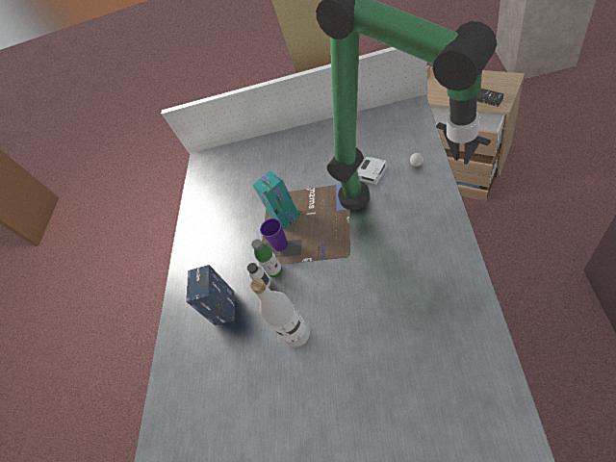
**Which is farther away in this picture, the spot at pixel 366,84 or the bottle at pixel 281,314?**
spot at pixel 366,84

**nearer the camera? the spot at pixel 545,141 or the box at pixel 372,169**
box at pixel 372,169

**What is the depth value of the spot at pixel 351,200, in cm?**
127

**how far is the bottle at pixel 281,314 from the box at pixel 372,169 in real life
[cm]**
63

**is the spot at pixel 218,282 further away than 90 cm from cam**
yep

